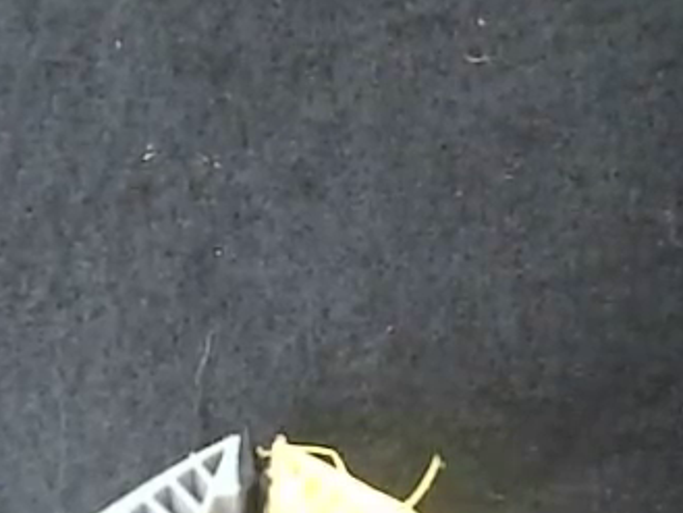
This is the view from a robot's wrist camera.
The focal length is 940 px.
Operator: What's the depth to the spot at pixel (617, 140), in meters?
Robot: 0.136 m
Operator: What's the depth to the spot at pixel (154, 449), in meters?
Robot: 0.133 m
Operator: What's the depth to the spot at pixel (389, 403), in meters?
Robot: 0.131 m
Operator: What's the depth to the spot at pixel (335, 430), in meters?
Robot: 0.131 m
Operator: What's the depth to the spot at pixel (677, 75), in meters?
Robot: 0.141 m
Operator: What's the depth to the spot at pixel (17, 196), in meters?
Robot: 0.138 m
